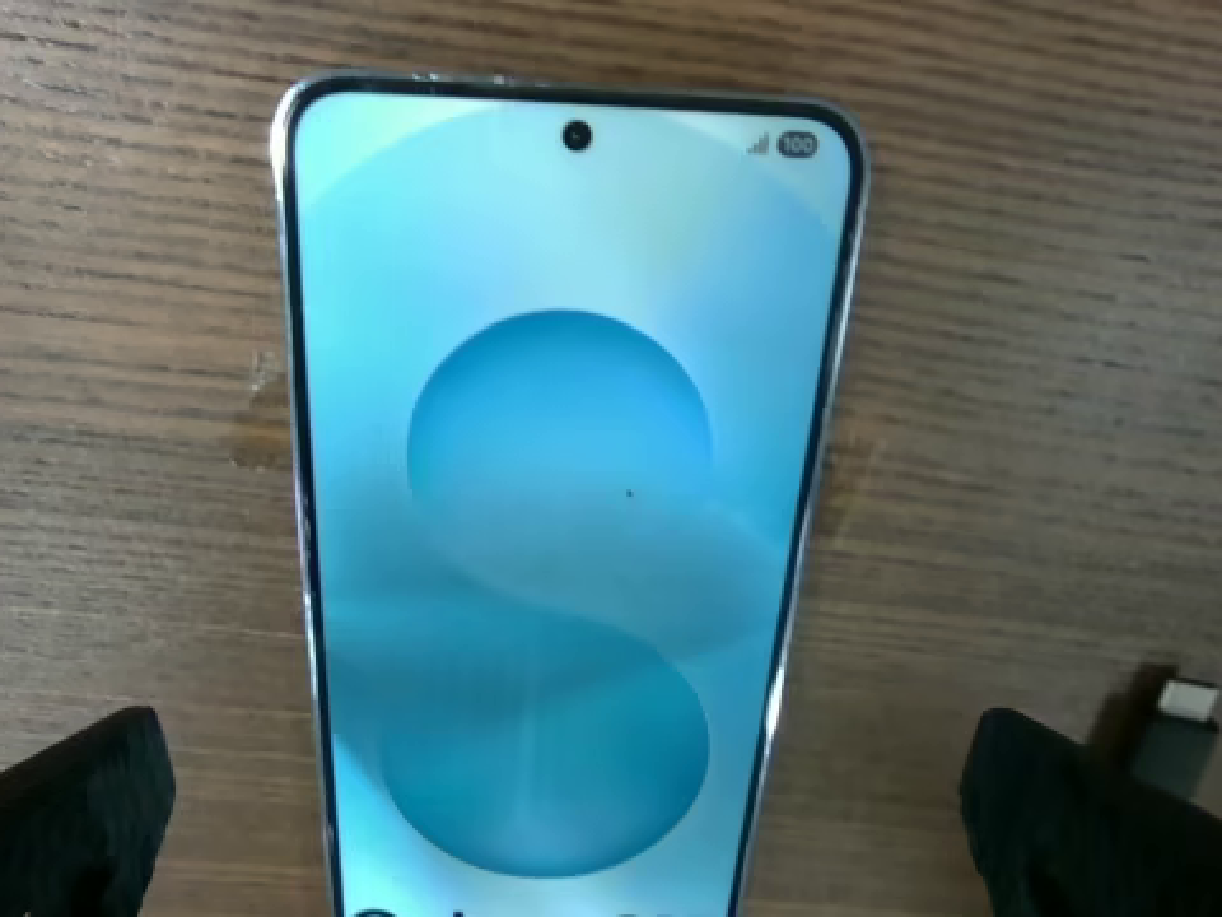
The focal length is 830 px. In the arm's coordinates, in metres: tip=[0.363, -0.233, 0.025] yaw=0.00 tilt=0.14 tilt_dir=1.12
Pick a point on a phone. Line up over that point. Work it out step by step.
Phone: pixel (574, 485)
Going straight down, the gripper lands at: (559, 623)
Gap right in the image ≈ 0.002 m
Gap up in the image ≈ 0.022 m
Image right, in the arm's axes = (cos(yaw), sin(yaw)) = (cos(0.00), sin(0.00)) = (1.000, 0.000)
Image up, in the arm's axes = (-sin(yaw), cos(yaw)) = (0.000, 1.000)
Move = gap right × image right + gap up × image up = 0.002 × (1.000, 0.000) + 0.022 × (0.000, 1.000) = (0.002, 0.022) m
New position = tip + move = (0.363, -0.233) + (0.002, 0.022) = (0.365, -0.211) m
Distance to move = √(0.002² + 0.022²) = 0.022 m
Lined up to begin with (within 0.02 m)? 0.022 ≥ 0.02, so no
